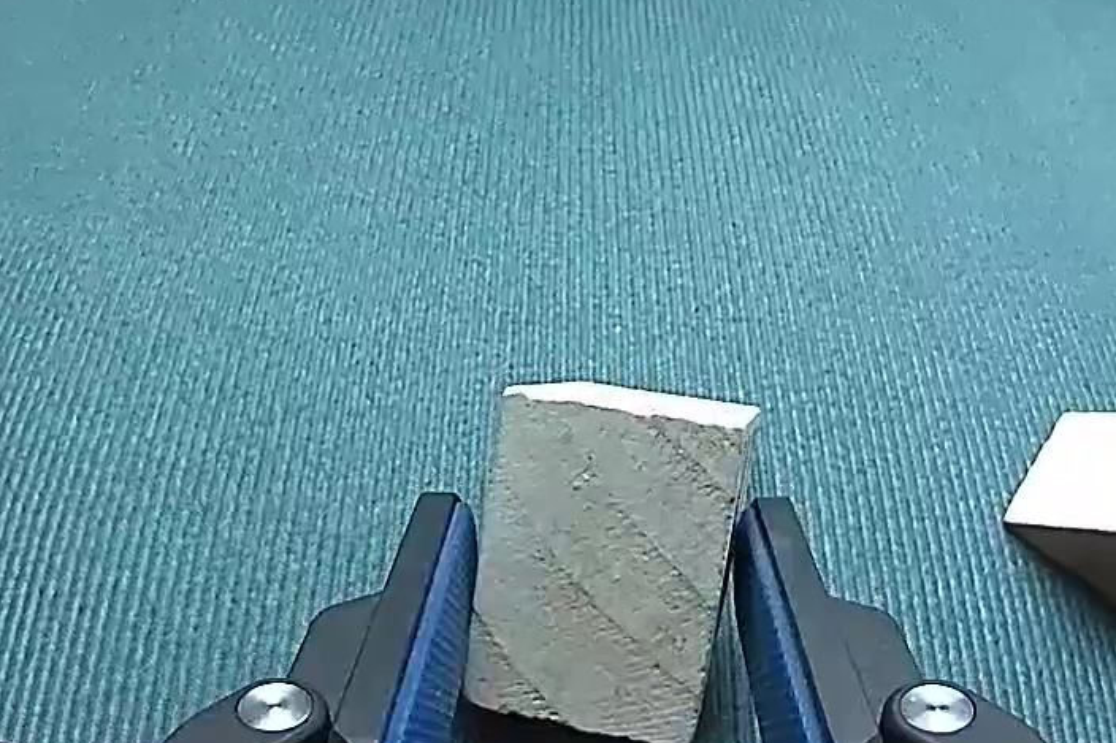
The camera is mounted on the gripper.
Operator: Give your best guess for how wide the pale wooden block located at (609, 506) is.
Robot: Approximately 3 cm
